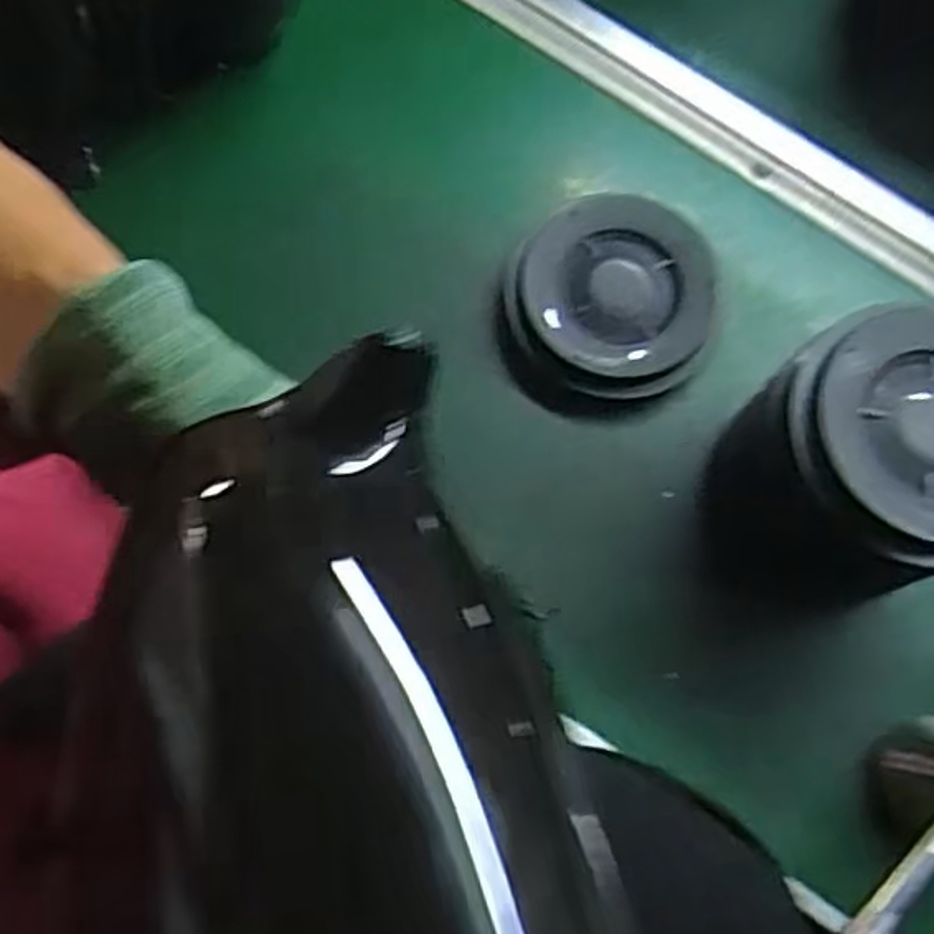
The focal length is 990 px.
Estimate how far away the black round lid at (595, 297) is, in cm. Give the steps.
Endpoints: (500, 297), (717, 297)
True size ≈ 12.3 cm
Size in the image = 717 - 500 = 217 px
Depth = focal length × true size / size in the image = 990 × 12.3 / 217 = 56.1 cm
